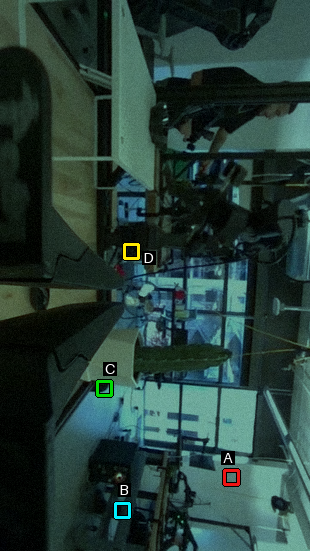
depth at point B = 9.5 ft.
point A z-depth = 13.8 ft.
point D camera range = 2.5 ft.
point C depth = 2.6 ft.
